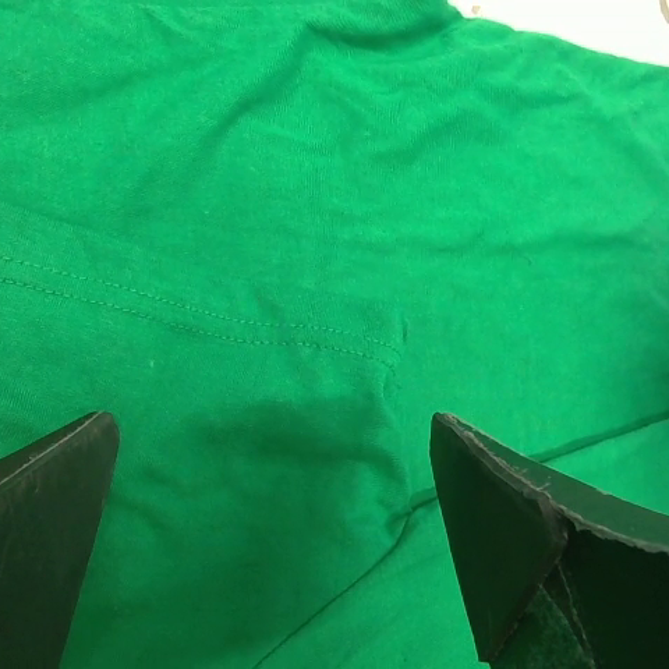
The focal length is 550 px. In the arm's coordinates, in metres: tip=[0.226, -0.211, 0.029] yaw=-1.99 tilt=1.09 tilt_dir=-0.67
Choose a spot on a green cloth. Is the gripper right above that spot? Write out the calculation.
Green cloth: pixel (273, 233)
Spot straight below the gripper: (243, 430)
Error right in the picture ≈ 0.010 m
Error up in the picture ≈ 0.066 m
Picture right, in the arm's axes = (cos(yaw), sin(yaw)) = (cos(-1.99), sin(-1.99)) = (-0.407, -0.913)
Picture up, in the arm's axes = (-sin(yaw), cos(yaw)) = (0.913, -0.407)
Move = error right × picture right + error up × picture up = 0.010 × (-0.407, -0.913) + 0.066 × (0.913, -0.407) = (0.056, -0.036) m
Goal = tip + move = (0.226, -0.211) + (0.056, -0.036) = (0.282, -0.247) m
Length of the move = √(0.056² + (-0.036)²) = 0.067 m
Lined up (within 0.02 m)? 0.067 ≥ 0.02, so no
